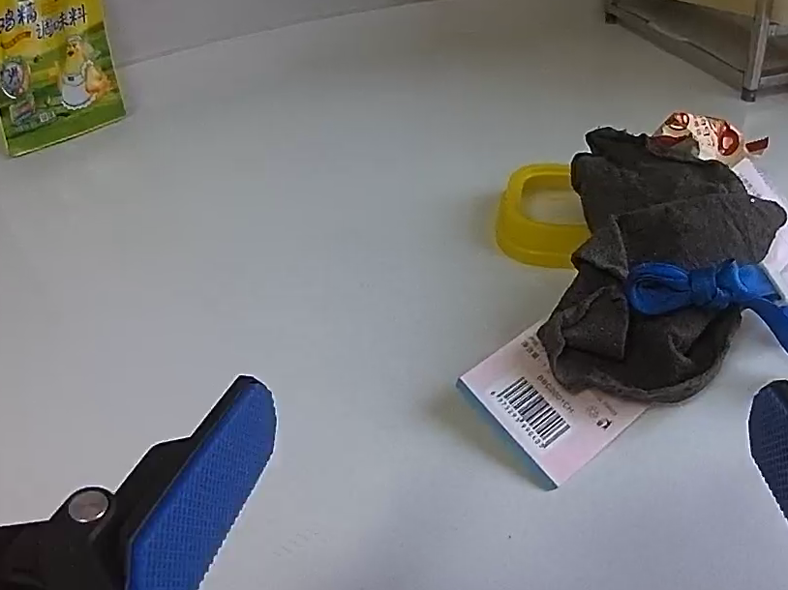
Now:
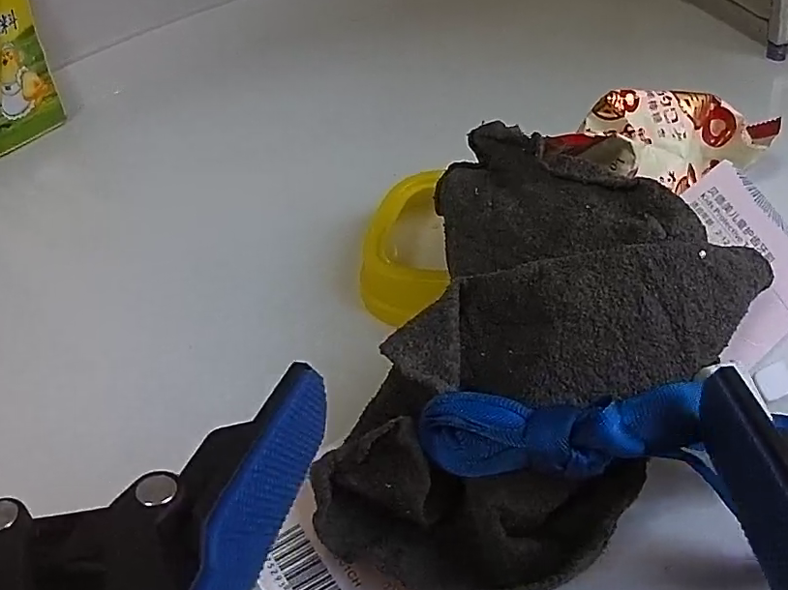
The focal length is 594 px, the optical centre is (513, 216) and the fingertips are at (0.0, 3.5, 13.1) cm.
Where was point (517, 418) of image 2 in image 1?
[682, 274]
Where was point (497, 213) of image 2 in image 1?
[625, 179]
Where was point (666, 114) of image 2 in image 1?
[703, 130]
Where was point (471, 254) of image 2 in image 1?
[611, 205]
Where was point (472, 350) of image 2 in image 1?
[633, 253]
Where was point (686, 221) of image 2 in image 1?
[738, 185]
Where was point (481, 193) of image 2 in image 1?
[610, 169]
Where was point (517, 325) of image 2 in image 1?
[657, 237]
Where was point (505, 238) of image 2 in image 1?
[635, 194]
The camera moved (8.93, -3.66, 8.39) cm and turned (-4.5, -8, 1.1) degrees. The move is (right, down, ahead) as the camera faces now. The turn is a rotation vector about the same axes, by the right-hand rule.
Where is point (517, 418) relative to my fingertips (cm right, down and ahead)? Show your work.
Same point in image 1: (682, 274)
Lens distortion: small
Corrected for the turn = (682, 274) rotated by (4.5, 8, -1.1) degrees = (776, 225)
Shift in x = 776 - 517 = 259 px
Pixels from centre = 776 - 513 = 263 px
Depth = (focal length * move right - pixels from centre * move ahead) / shift = (594 * 8.93 - 263 * 8.39) / 259 = (5304.42 - 2206.57) / 259 = 3097.85 / 259 = 12.0 cm
Right of the camera: about 0.1 cm
Down from the camera: about 4.2 cm
Offset = (right, down, depth) - fingertips = (0.1, 4.2, 12.0) - (0.0, 3.5, 13.1) = (0.1, 0.7, -1.1) cm
If I closed now, would that point be between the fingertips? yes
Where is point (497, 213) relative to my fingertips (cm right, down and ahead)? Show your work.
Same point in image 1: (625, 179)
Lens distortion: small
Corrected for the turn = (625, 179) rotated by (4.5, 8, -1.1) degrees = (714, 126)
Shift in x = 714 - 497 = 217 px
Pixels from centre = 714 - 513 = 201 px
Depth = (focal length * move right - pixels from centre * move ahead) / shift = (594 * 8.93 - 201 * 8.39) / 217 = (5304.42 - 1686.39) / 217 = 3618.03 / 217 = 16.7 cm
Right of the camera = (x - centre x) * depth / focal length = (497 - 513) * 16.7 / 594 = -0.4 cm
Down from the camera = (y - centre y) * depth / focal length = (213 - 216) * 16.7 / 594 = -0.1 cm
Offset = (right, down, depth) - fingertips = (-0.4, -0.1, 16.7) - (0.0, 3.5, 13.1) = (-0.4, -3.6, 3.6) cm
If I closed now, would that point be between the fingertips? no
